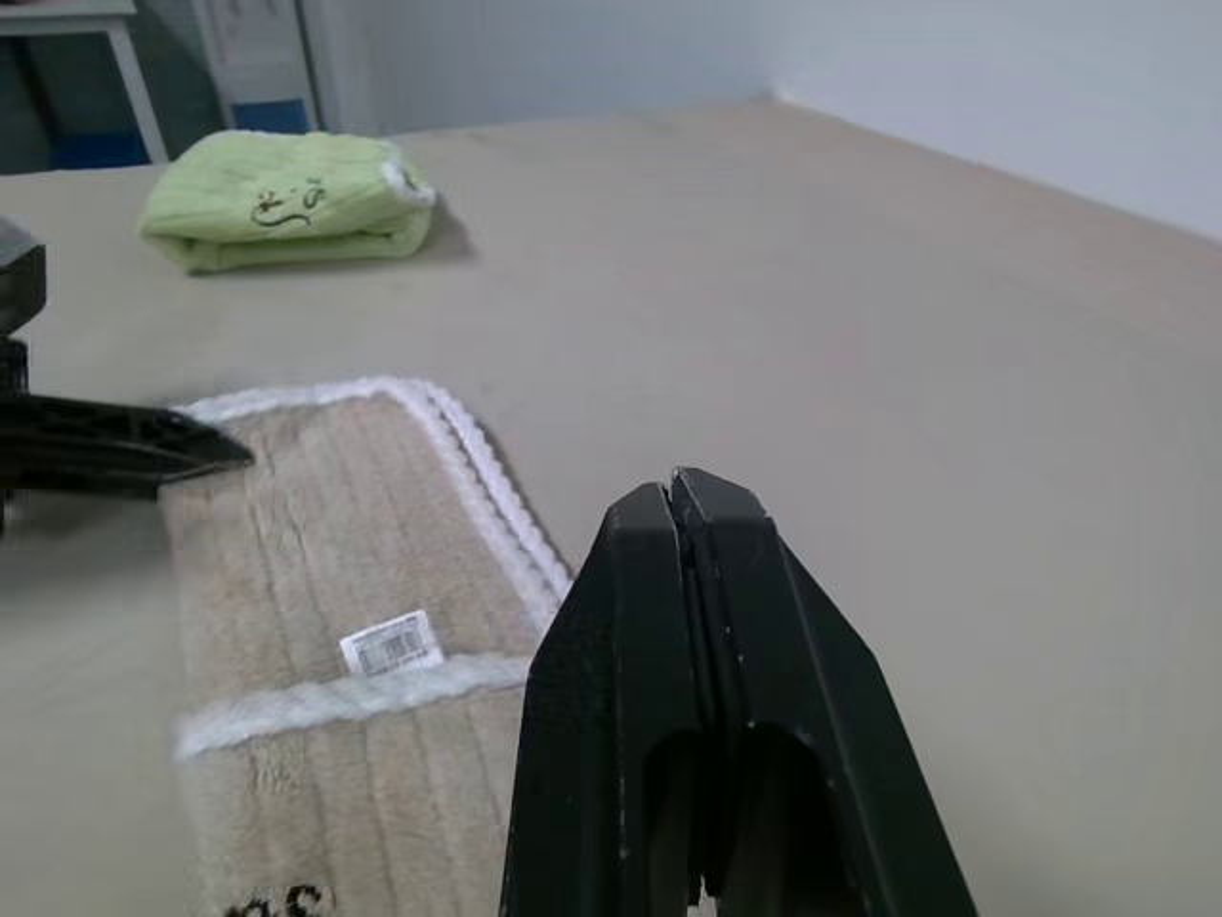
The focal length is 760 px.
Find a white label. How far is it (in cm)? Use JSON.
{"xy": [396, 644], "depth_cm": 21.6}
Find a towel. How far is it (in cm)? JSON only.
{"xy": [249, 195], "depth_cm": 44.4}
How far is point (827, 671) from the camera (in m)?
0.064
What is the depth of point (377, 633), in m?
0.219
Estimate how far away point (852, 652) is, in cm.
6.7
